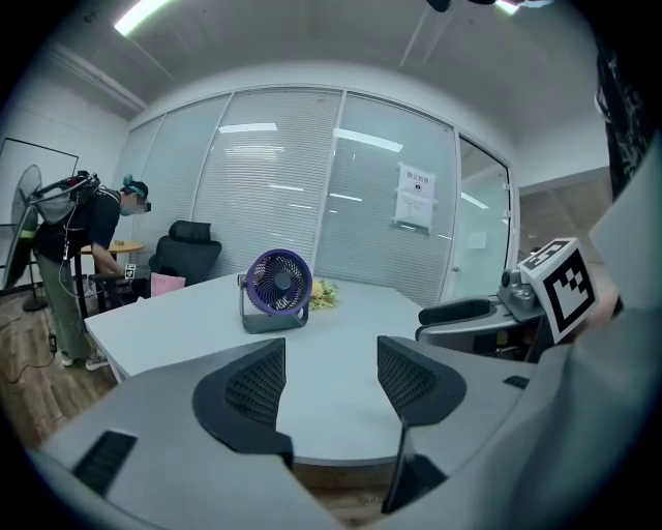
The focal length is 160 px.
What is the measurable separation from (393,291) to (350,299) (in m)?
0.456

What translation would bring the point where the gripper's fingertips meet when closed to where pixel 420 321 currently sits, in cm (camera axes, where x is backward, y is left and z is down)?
(-9.0, -11.9, 2.8)

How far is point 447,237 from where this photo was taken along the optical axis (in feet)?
3.747

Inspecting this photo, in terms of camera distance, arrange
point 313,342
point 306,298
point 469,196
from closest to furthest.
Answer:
1. point 313,342
2. point 306,298
3. point 469,196

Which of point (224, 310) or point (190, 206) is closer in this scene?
point (224, 310)

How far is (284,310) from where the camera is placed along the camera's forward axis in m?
0.335

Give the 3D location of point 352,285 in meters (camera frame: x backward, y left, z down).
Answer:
(-1.024, -0.132, 0.136)

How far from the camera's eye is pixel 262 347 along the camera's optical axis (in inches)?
3.04

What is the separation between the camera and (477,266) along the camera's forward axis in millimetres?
1601

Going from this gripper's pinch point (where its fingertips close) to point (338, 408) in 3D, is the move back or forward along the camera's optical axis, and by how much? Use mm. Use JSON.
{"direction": "forward", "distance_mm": 65}

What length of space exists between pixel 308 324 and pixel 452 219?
142.5 centimetres

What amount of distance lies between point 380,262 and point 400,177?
69.2cm

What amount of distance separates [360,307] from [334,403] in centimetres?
44.8

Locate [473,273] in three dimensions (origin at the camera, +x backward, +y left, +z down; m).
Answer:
(-1.654, -1.864, 0.121)

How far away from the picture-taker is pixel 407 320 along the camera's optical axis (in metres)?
0.544

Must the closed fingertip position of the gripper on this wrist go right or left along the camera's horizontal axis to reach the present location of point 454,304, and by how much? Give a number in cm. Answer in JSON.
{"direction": "right", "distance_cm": 15.7}

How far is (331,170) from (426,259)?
1017 millimetres

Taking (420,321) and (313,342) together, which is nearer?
(420,321)

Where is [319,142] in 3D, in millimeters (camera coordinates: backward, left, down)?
(-1024, 102, -946)

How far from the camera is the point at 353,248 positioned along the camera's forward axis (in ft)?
3.684

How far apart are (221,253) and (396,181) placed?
147.8 cm

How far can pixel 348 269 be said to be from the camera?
3.729 feet

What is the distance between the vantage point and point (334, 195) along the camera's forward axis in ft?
3.533

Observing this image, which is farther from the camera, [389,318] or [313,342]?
[389,318]

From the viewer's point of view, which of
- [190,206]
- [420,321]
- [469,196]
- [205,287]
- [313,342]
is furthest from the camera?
[469,196]

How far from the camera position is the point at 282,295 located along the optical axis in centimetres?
34.7

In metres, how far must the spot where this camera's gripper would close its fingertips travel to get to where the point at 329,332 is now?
0.309
